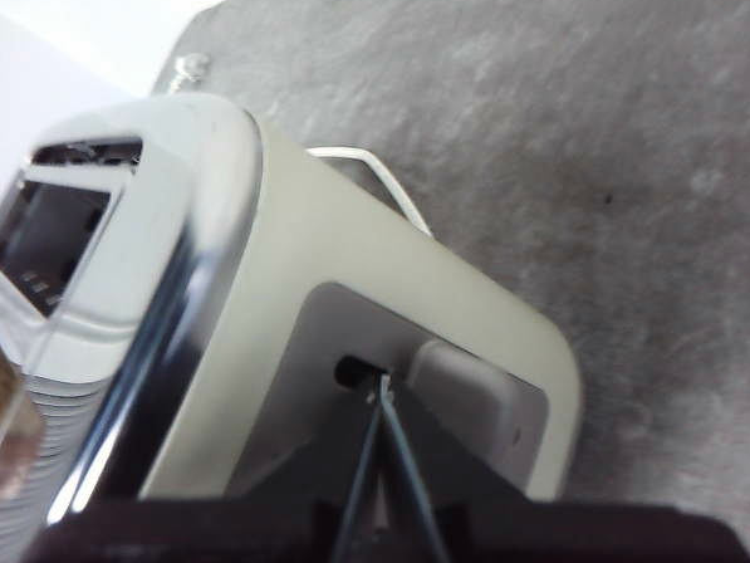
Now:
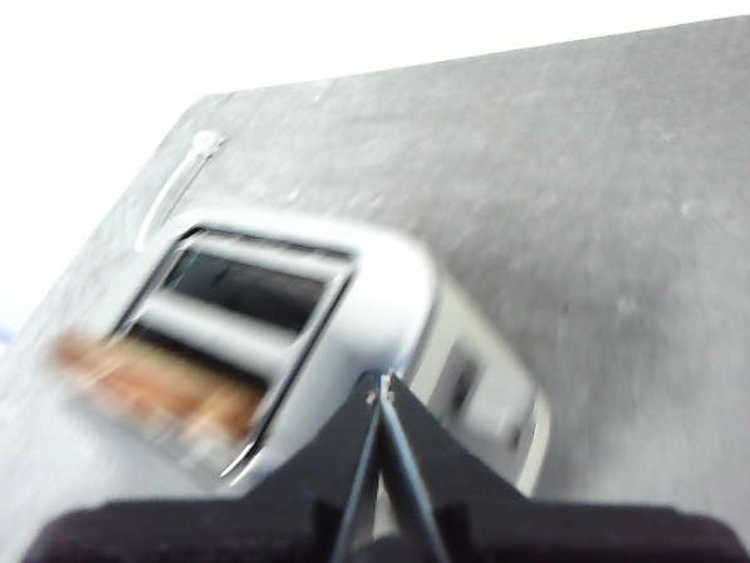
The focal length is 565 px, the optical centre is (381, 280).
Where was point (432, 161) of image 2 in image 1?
[425, 26]
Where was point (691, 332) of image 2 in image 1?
out of view
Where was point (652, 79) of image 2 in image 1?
out of view
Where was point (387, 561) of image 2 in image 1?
on the gripper
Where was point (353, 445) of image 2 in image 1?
on the gripper
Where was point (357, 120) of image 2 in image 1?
out of view
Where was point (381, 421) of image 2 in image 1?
on the gripper
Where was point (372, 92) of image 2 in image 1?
out of view
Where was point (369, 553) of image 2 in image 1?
on the gripper
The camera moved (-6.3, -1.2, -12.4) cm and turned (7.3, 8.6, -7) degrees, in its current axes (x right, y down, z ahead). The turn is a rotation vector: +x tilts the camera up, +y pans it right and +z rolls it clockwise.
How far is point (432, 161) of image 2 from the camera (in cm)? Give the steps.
Match in image 1: (425, 26)
Lens distortion: small
With the camera's turn undone = (425, 26) rotated by (-7.3, -8.6, 7) degrees = (365, 111)
Shift in x = 365 - 432 = -67 px
Pixels from centre = 365 - 381 = -16 px
Depth = (focal length * move right - pixels from centre * move ahead) / shift = (565 * (-6.3) - (-16) * (-12.4)) / (-67) = (-3559.5 - 198.4) / (-67) = -3757.9 / (-67) = 56.1 cm
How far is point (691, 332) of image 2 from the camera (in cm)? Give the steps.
Match in image 1: out of view, so can't triangulate
Estimated depth ~ 33.9 cm
